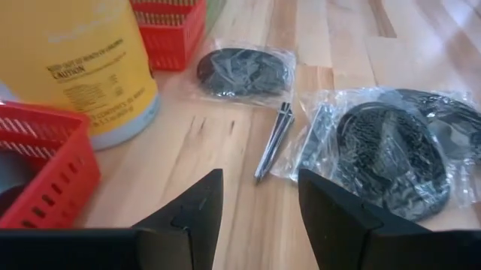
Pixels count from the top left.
* **the yellow canister approach depth from the gripper tips:** 5.8 cm.
* **end effector aim correction toward the yellow canister:** Left by 11.3 cm, up by 4.9 cm.
